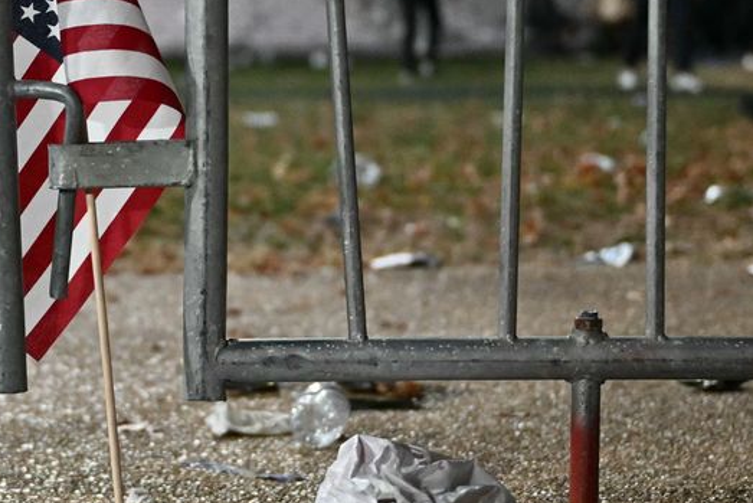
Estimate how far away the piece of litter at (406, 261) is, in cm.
1557.0
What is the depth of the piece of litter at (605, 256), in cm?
1541.4
